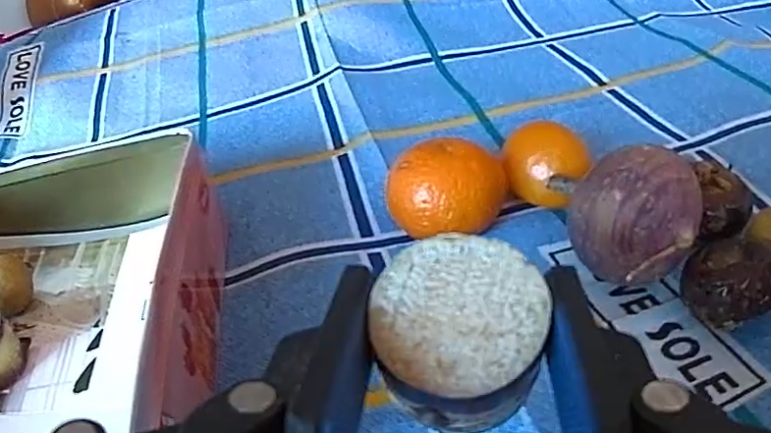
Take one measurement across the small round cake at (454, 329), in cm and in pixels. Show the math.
Real size: about 3.2 cm
Edge pixels: (368, 304), (540, 355)
Apparent size = sqrt((540 - 368)^2 + (355 - 304)^2) = 179 px
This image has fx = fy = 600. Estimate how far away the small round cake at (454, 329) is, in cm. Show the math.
Distance from the camera = focal length * real size / apparent size = 600 * 3.2 / 179 = 10.7 cm
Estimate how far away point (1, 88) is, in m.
0.365
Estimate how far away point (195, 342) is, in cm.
17.1
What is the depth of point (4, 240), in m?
0.240
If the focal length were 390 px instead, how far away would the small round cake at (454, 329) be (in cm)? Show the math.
Distance from the camera = focal length * real size / apparent size = 390 * 3.2 / 179 = 7.0 cm
